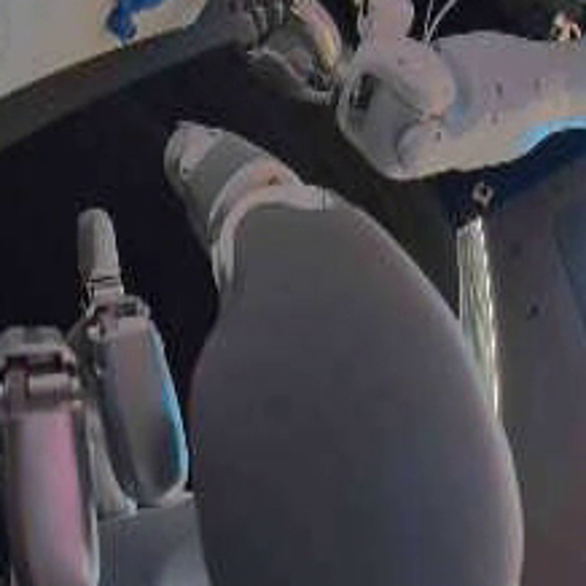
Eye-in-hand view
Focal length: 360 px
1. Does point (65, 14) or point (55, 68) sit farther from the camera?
Point (55, 68).
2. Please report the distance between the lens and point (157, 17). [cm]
Approx. 30.9 cm.
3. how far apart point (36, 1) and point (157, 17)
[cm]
Approx. 17.1 cm.
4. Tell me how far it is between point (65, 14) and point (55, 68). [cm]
Approx. 4.9 cm.
